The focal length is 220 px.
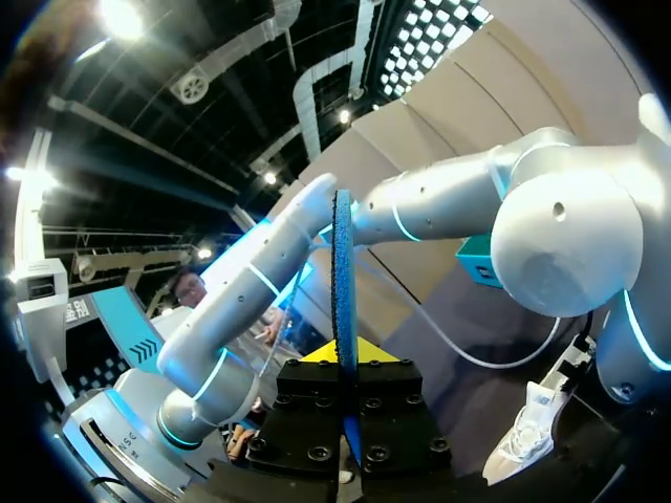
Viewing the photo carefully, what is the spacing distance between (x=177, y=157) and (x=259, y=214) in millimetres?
3522

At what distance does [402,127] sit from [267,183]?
5.514 m

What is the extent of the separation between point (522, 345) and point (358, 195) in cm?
168.2

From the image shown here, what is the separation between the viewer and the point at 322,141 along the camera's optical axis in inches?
250.54

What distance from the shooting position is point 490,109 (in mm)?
1562

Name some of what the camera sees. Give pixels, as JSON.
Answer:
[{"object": "insole", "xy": [343, 263]}]

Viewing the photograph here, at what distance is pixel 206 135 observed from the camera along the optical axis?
3.549 meters

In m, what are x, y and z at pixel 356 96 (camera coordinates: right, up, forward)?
(0.184, 4.817, 5.347)

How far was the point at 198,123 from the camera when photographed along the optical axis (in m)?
3.092

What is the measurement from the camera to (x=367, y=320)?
2.043 metres

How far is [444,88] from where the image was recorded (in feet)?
5.356

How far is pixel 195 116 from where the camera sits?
290.1 cm

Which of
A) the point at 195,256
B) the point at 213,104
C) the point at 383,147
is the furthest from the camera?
the point at 195,256

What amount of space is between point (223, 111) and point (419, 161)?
434.1 centimetres

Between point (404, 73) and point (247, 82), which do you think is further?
point (404, 73)

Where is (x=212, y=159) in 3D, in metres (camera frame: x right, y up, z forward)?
(-3.445, 2.438, 4.318)

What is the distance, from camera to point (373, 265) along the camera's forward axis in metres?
1.959

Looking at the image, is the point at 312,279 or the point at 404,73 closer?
the point at 312,279
